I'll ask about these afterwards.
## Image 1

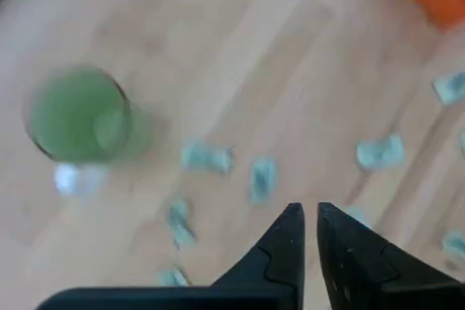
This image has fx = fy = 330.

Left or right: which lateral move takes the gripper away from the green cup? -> right
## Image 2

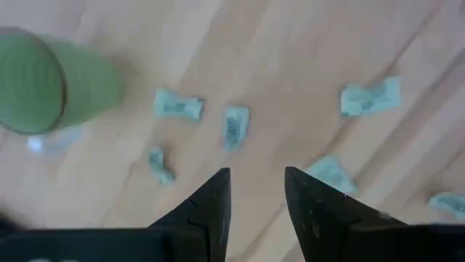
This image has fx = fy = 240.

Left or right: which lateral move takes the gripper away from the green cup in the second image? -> right
